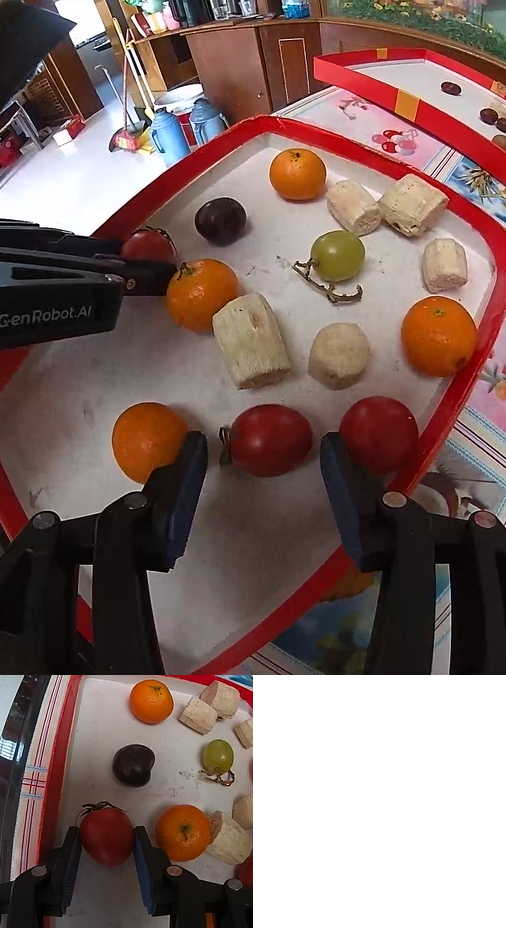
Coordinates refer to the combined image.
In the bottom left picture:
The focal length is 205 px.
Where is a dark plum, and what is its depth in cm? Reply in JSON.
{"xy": [133, 764], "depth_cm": 12.5}
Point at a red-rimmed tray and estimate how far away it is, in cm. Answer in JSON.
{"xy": [63, 746], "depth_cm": 12.9}
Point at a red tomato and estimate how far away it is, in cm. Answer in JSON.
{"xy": [107, 835], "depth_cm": 10.5}
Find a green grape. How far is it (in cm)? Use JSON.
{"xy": [217, 756], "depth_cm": 13.5}
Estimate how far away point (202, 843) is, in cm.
10.5
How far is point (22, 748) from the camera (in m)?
0.152
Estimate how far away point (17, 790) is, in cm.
13.7
